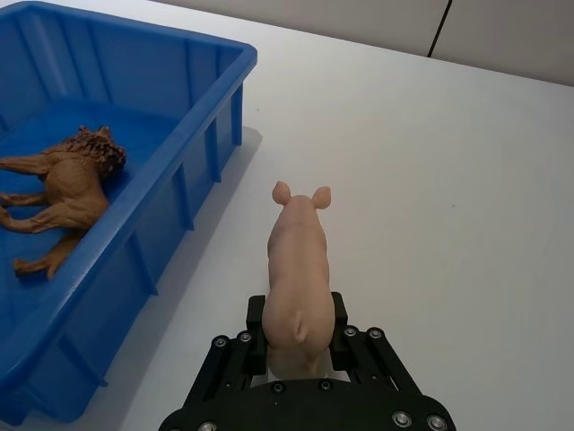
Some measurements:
Estimate the camera's range to the white table at (430, 180). Round it. Tell me briefly.
Answer:
Roughly 28 cm from the viewpoint.
Which sits further from the lens, the box at (193, 171) or the pale pink doll at (296, 260)? Answer in a sentence.
Answer:
The box is farther.
From where this photo was taken, how far away is the spot at pixel (275, 190)? Round it. Answer in a sentence.
Answer:
Its depth is about 19 cm.
